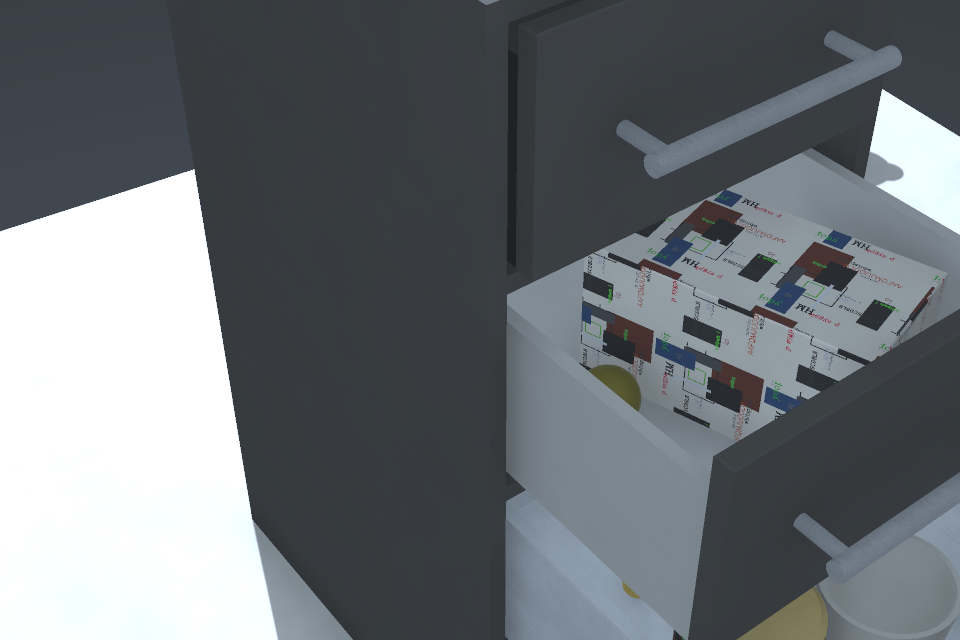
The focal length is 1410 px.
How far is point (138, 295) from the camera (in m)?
1.310
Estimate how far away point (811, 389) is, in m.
0.695
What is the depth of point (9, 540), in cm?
108.2
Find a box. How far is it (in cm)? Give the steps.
Pixel: (747, 310)
Opposite edges: (708, 427), (788, 213)
Size in the image = sqrt((788 - 708)**2 + (427 - 213)**2) = 228 px
Actual size ~ 12.1 cm
Depth = focal length * actual size / size in the image = 1410 * 12.1 / 228 = 74.8 cm
